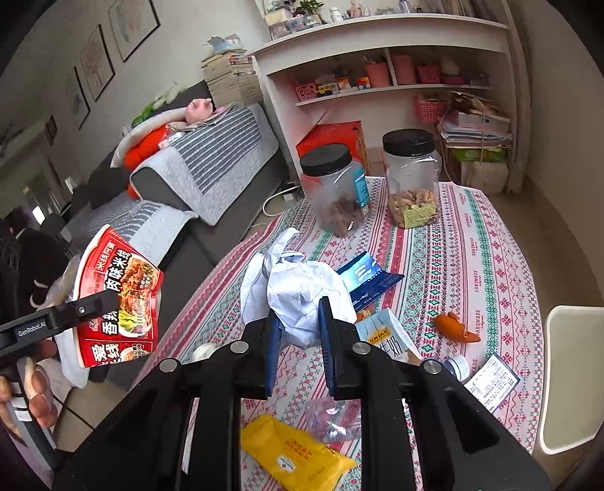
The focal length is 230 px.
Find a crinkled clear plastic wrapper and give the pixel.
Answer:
[332, 419]

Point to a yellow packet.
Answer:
[298,453]

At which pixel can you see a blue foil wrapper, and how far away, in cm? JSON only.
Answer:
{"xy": [372, 281], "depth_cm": 35.0}

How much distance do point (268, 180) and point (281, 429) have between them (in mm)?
1131

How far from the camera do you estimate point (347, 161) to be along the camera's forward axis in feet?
1.224

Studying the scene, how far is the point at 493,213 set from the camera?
14.27 inches

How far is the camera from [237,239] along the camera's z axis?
964mm

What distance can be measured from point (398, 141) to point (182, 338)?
51.9cm

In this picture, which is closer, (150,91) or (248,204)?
(248,204)

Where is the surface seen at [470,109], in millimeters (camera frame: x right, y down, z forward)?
(651, -530, 600)

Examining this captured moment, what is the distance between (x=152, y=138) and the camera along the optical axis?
2.461 feet

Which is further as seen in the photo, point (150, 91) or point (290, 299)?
point (150, 91)

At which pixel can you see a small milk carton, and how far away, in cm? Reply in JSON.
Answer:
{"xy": [389, 336], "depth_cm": 22.3}

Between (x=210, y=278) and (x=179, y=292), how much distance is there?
0.961 ft

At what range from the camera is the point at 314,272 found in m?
0.124

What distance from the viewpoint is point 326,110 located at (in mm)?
1108

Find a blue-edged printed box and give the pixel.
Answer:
(493,382)

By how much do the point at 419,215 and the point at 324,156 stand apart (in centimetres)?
20.5

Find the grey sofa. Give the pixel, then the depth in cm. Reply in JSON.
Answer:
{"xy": [211, 178], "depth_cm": 79.8}

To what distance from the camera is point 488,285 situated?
0.265 metres

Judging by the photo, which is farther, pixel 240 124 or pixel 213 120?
pixel 240 124

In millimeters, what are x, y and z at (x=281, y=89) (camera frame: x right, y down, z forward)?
(-89, -687, 849)

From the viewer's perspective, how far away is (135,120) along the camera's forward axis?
1.291 metres
